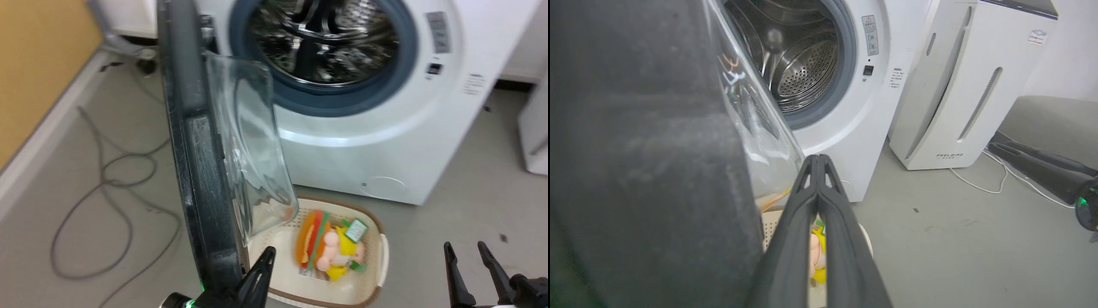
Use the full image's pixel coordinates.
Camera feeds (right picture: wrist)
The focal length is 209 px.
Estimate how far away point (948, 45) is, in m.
0.706
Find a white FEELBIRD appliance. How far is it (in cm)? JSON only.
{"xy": [961, 85], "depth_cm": 72.5}
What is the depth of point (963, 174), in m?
1.009
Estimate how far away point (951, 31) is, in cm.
68.2
